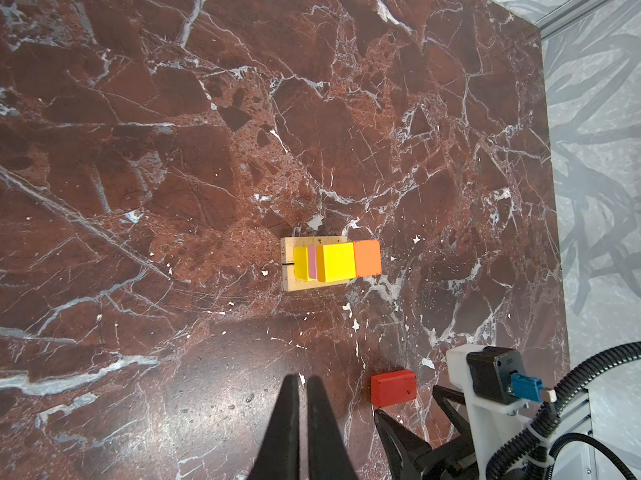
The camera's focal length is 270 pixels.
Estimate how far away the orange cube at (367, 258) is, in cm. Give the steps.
Physical size ≈ 3.0 cm
Edge pixels: (366, 240), (369, 275)
Size in pixels = √((369 − 366)² + (275 − 240)²) = 35 px
Depth = focal length × physical size / size in pixels = 270 × 3.0 / 35 = 23.1 cm
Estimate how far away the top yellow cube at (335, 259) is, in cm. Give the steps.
Physical size ≈ 2.9 cm
Edge pixels: (334, 244), (337, 280)
Size in pixels = √((337 − 334)² + (280 − 244)²) = 36 px
Depth = focal length × physical size / size in pixels = 270 × 2.9 / 36 = 21.8 cm
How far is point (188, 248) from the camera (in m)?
0.245
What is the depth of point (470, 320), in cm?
41.5
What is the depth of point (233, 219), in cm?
26.4
